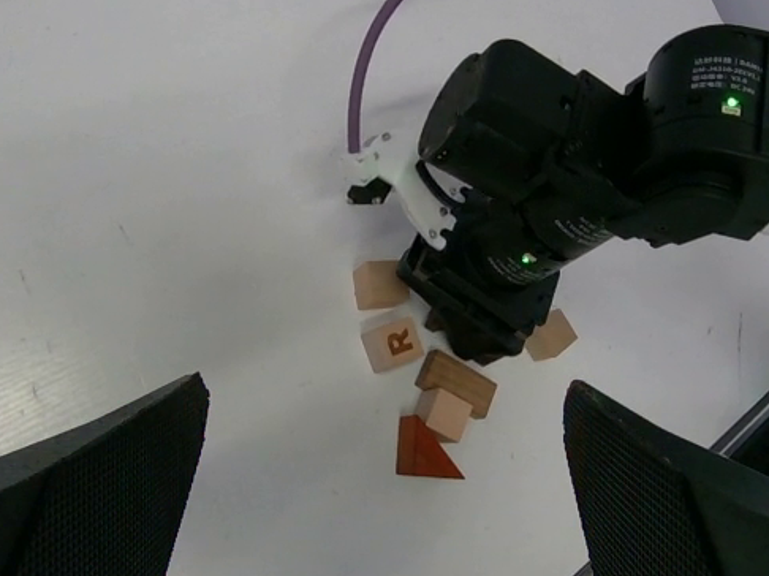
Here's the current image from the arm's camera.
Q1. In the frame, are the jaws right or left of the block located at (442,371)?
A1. left

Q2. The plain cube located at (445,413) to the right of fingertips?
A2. yes

